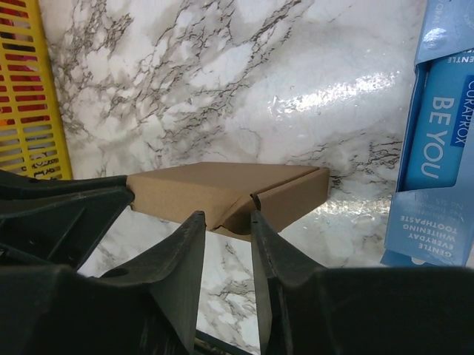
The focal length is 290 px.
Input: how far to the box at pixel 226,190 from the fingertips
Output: 1.6 centimetres
